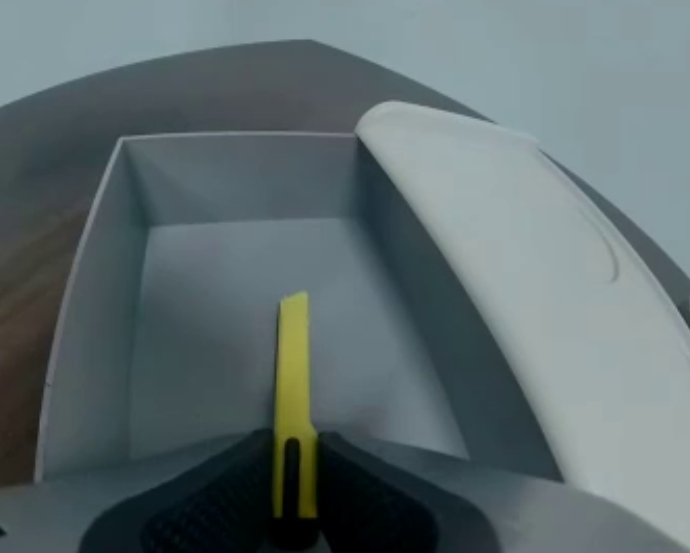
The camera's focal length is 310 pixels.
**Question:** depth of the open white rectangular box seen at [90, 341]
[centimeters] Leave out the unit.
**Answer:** 7.8

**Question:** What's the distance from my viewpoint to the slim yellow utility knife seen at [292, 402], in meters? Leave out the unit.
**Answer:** 0.114

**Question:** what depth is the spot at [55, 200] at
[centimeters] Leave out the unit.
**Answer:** 15.3

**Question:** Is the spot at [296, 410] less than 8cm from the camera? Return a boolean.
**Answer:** false

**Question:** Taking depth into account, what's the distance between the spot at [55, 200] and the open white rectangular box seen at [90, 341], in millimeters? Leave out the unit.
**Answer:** 153

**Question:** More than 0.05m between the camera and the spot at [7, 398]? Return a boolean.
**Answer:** true

